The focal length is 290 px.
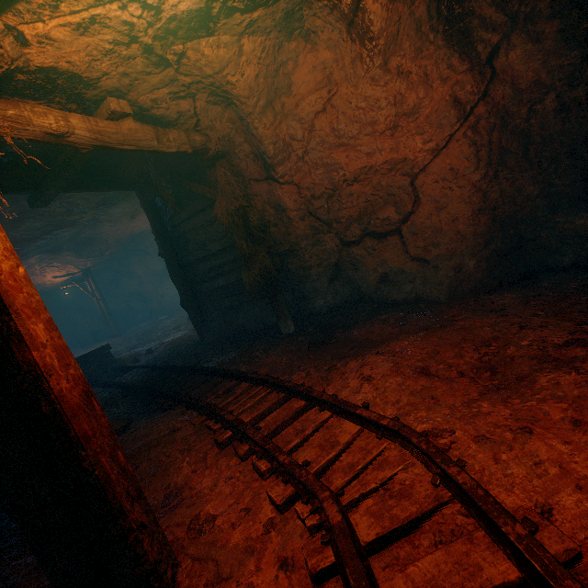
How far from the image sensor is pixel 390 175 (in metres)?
4.79

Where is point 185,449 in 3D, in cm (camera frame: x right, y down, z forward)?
(-118, 168, 318)

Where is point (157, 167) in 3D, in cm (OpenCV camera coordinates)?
(-283, -262, 611)

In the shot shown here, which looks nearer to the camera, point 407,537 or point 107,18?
point 407,537

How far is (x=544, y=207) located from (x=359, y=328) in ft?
10.3

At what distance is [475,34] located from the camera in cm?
391

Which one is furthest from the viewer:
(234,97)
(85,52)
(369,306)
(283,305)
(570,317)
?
(283,305)

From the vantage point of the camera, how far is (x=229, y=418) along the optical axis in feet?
10.4

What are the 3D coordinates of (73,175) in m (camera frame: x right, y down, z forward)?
(-3.74, -2.00, 4.98)

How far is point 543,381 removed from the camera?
2.15 meters

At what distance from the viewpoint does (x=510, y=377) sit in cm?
242

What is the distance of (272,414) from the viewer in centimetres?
311

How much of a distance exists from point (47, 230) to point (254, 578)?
462 inches

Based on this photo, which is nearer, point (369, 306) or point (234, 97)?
point (234, 97)

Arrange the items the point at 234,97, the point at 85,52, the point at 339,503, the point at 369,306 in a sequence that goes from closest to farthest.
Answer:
the point at 339,503 < the point at 85,52 < the point at 234,97 < the point at 369,306

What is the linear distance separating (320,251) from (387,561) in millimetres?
5129

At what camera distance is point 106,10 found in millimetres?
3010

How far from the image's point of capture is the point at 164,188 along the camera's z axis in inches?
244

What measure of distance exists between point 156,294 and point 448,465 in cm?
2356

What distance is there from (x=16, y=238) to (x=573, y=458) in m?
13.1

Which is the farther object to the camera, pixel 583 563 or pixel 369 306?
pixel 369 306

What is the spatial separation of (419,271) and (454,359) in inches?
95.0

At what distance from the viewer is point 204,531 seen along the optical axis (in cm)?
204
